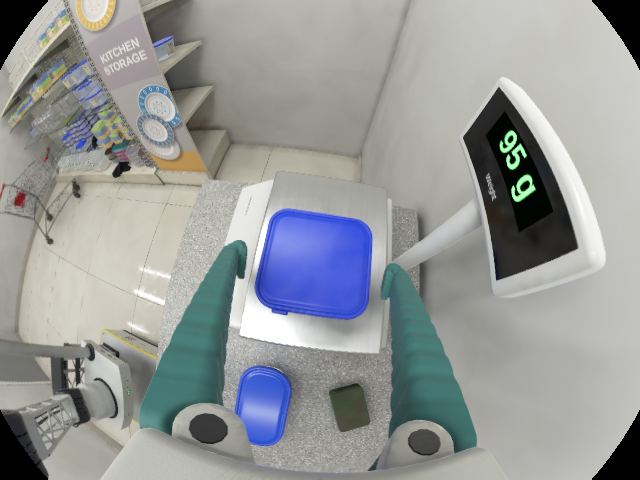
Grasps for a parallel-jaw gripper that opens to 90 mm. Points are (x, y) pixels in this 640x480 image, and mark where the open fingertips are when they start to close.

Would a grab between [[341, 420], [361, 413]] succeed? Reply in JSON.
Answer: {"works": false, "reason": "too_narrow"}

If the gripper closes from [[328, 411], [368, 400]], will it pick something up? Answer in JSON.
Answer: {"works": true}

